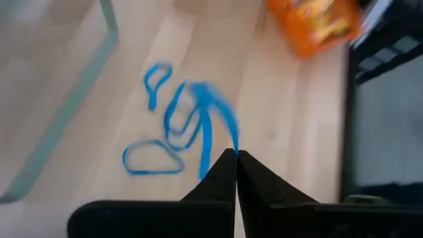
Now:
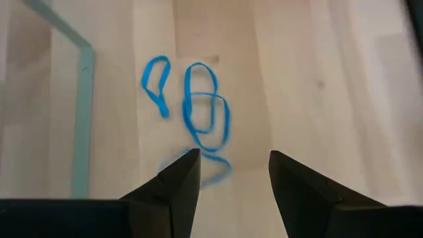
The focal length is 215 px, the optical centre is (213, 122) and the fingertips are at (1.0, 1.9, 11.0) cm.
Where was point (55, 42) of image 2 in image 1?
[92, 17]
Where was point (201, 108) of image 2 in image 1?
[181, 115]
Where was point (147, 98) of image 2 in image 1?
[144, 89]
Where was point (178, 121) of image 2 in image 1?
[159, 116]
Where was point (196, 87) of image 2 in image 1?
[183, 99]
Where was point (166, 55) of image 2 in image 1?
[172, 65]
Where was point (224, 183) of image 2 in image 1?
[173, 177]
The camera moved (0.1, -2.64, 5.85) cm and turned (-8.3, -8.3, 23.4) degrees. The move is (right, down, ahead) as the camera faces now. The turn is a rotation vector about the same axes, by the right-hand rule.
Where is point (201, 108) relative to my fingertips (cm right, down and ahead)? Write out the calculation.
Same point in image 1: (181, 115)
Lens distortion: small
Corrected for the turn = (181, 115) rotated by (8.3, 8.3, -23.4) degrees = (205, 92)
Shift in y = 92 − 108 = -16 px
Pixels from centre = 92 − 122 = -30 px
Depth = (focal length × move down − pixels from centre × move ahead) / shift = (215 × (-2.64) − (-30) × 5.85) / (-16) = (-567.6 − (-175.5)) / (-16) = -392.1 / (-16) = 24.5 cm
Right of the camera = (x − centre x) × depth / focal length = (201 − 213) × 24.5 / 215 = -1.4 cm
Down from the camera = (y − centre y) × depth / focal length = (108 − 122) × 24.5 / 215 = -1.6 cm
Offset = (right, down, depth) − fingertips = (-1.4, -1.6, 24.5) − (1.0, 1.9, 11.0) = (-2.4, -3.5, 13.5) cm
Between the fingers? no
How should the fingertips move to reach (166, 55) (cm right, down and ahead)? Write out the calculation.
Same point in image 1: (172, 65)
Lens distortion: small
Corrected for the turn = (172, 65) rotated by (8.3, 8.3, -23.4) degrees = (176, 48)
Shift in x = 176 − 166 = 10 px
Pixels from centre = 176 − 213 = -37 px
Depth = (focal length × move right − pixels from centre × move ahead) / shift = (215 × 0.1 − (-37) × 5.85) / 10 = (21.5 − (-216.45)) / 10 = 237.95 / 10 = 23.8 cm
Right of the camera = (x − centre x) × depth / focal length = (166 − 213) × 23.8 / 215 = -5.2 cm
Down from the camera = (y − centre y) × depth / focal length = (55 − 122) × 23.8 / 215 = -7.4 cm
Offset = (right, down, depth) − fingertips = (-5.2, -7.4, 23.8) − (1.0, 1.9, 11.0) = (-6.2, -9.3, 12.8) cm
Between the fingers? no
